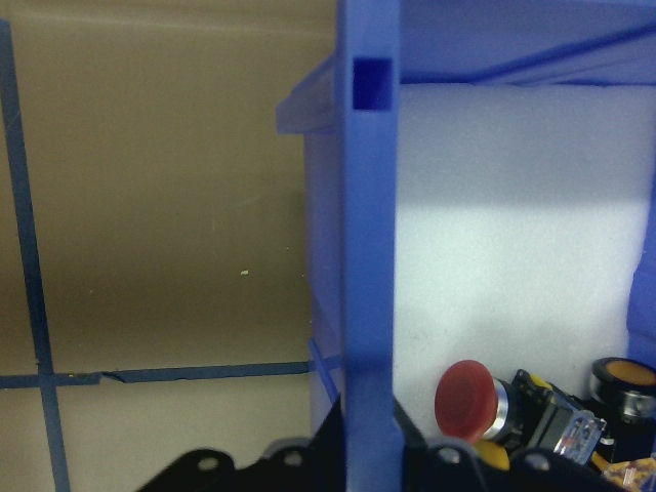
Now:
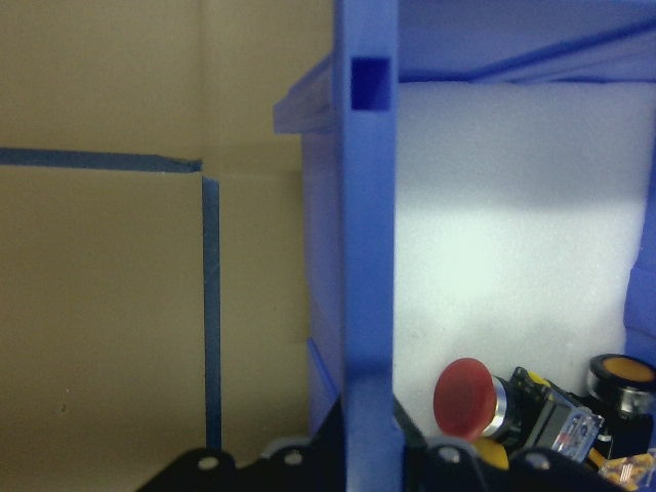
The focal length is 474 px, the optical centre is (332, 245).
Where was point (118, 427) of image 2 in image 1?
out of view
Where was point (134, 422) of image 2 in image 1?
out of view
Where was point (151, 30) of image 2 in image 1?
out of view
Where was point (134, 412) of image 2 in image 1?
out of view
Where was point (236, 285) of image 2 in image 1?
[35, 113]
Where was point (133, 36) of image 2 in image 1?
out of view
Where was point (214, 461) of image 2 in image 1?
on the gripper
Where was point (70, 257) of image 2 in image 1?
out of view
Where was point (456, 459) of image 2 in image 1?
on the gripper
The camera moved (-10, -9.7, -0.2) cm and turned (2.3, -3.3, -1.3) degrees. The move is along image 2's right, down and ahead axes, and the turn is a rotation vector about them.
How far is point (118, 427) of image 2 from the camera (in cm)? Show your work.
Same point in image 1: out of view, so can't triangulate
Depth ≈ 31.0 cm
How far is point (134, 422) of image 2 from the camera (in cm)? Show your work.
Same point in image 1: out of view, so can't triangulate
Depth ≈ 31.1 cm
